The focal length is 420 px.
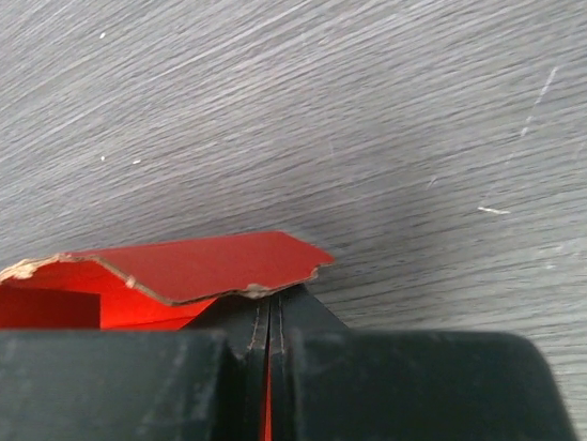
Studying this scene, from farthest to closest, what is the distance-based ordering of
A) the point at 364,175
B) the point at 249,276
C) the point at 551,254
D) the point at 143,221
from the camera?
the point at 143,221 > the point at 364,175 > the point at 551,254 > the point at 249,276

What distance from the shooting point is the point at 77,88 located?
0.20 metres

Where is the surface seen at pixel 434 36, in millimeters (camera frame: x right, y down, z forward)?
(44, -57, 131)

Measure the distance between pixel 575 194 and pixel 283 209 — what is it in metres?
0.09

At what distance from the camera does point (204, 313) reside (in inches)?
3.57

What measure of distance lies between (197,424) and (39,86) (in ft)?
0.76

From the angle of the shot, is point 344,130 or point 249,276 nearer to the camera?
point 249,276

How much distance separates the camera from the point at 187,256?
9.8 cm

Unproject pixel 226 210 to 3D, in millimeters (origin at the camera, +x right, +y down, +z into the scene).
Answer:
(-27, -4, 164)

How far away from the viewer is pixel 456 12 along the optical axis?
0.13m

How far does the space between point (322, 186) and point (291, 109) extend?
1.20 inches

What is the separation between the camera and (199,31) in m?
0.17

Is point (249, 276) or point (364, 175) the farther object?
point (364, 175)

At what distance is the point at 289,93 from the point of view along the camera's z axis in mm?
151

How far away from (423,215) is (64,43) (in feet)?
0.62

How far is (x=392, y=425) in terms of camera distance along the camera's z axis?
3.1 cm

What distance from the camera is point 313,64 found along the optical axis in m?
0.15

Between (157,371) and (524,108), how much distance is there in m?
0.12

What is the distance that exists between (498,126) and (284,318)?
0.09 m

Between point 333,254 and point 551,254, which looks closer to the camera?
point 551,254

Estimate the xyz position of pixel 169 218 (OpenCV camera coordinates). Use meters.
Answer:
(-0.053, -0.001, 0.176)

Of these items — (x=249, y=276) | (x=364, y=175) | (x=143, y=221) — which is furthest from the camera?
(x=143, y=221)

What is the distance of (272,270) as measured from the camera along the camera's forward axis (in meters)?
0.11
